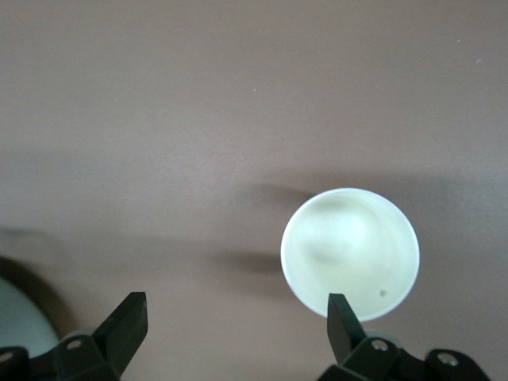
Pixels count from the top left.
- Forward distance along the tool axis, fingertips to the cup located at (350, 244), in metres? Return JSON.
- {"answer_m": 0.089}
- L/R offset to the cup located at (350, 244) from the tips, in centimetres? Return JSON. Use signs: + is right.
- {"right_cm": 8.7}
